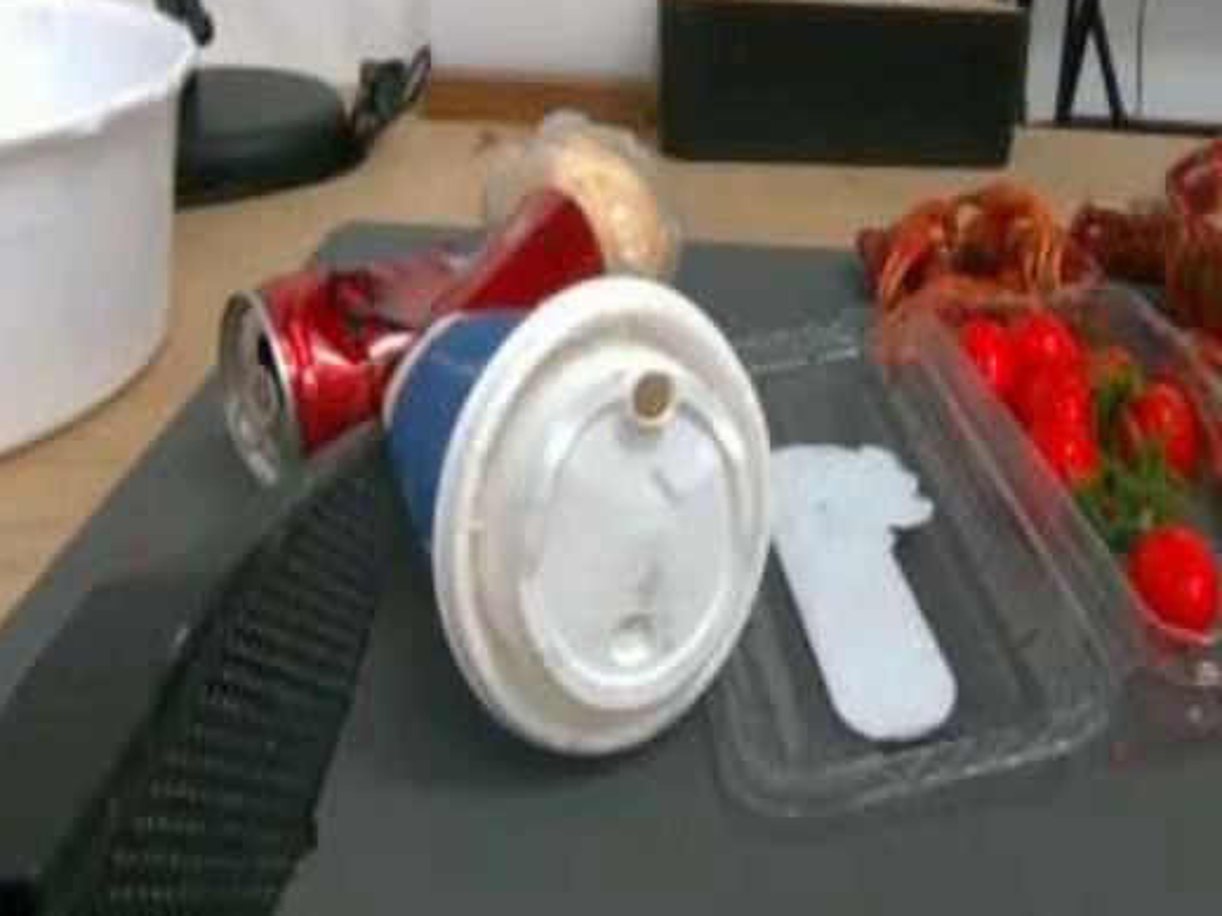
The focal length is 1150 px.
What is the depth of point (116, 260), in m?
0.413
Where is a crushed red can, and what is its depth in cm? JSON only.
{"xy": [319, 340], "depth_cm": 36.5}
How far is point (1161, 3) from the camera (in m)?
2.776
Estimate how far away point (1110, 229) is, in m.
0.591
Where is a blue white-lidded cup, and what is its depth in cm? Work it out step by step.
Pixel: (578, 446)
Edges: (433, 564), (768, 461)
Span in pixels = √((768 - 433)² + (564 - 461)²) = 350 px
Physical span ≈ 8.7 cm
Distance = focal length × physical span / span in pixels = 1150 × 8.7 / 350 = 28.6 cm
